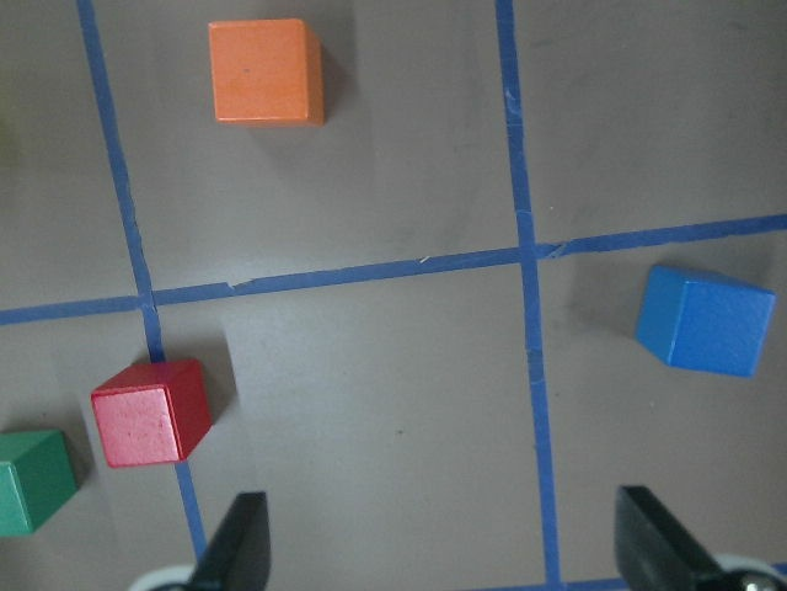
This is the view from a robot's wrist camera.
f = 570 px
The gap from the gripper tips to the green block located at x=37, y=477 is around thirty-two centimetres.
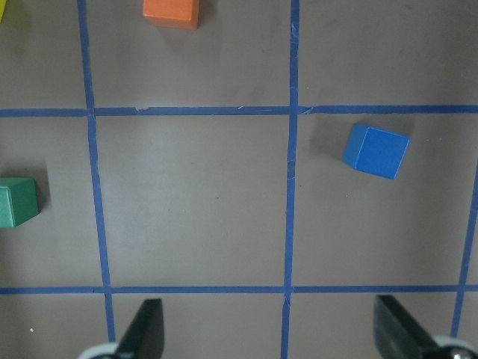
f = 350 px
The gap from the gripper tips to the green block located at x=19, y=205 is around thirty-seven centimetres.
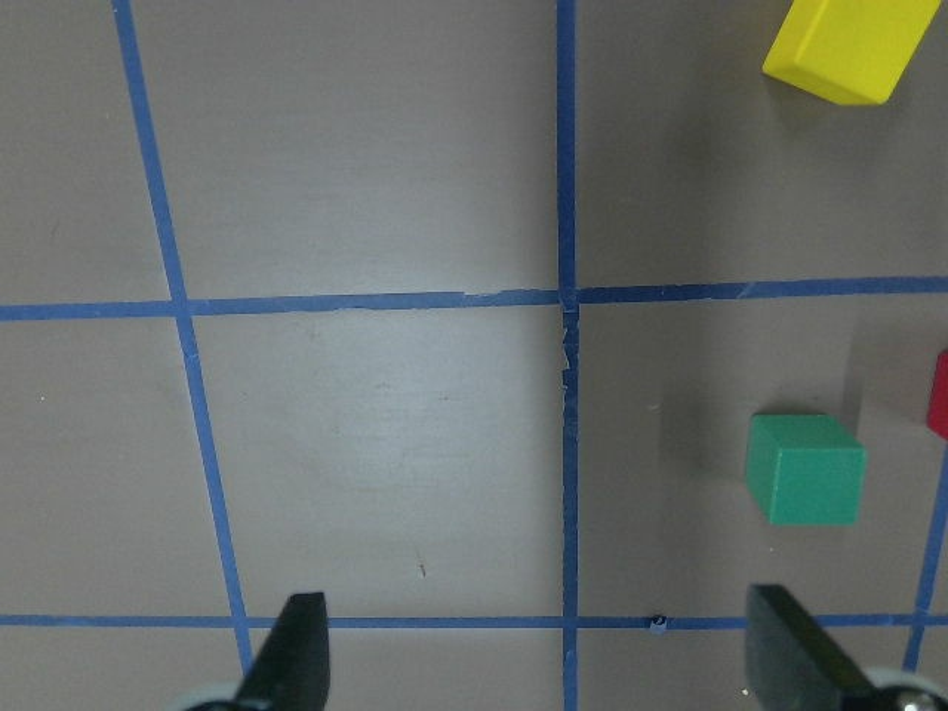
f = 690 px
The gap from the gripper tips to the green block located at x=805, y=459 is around twenty-eight centimetres.
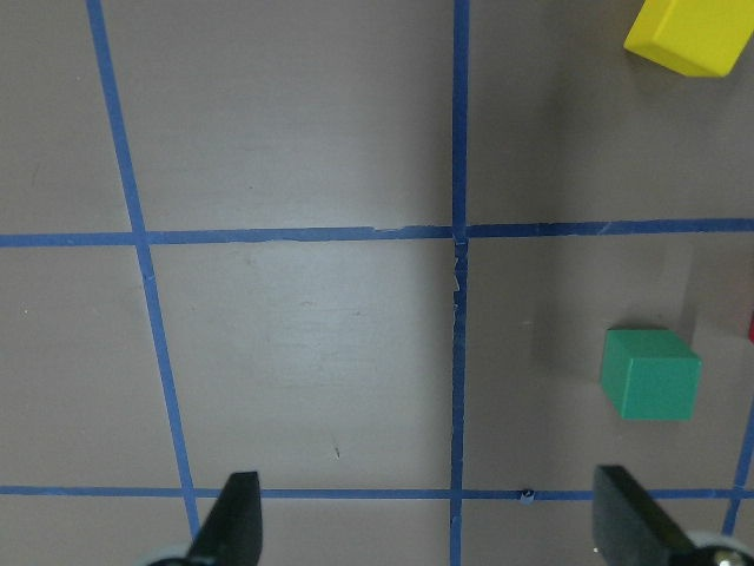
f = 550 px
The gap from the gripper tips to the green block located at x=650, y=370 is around twenty-eight centimetres.
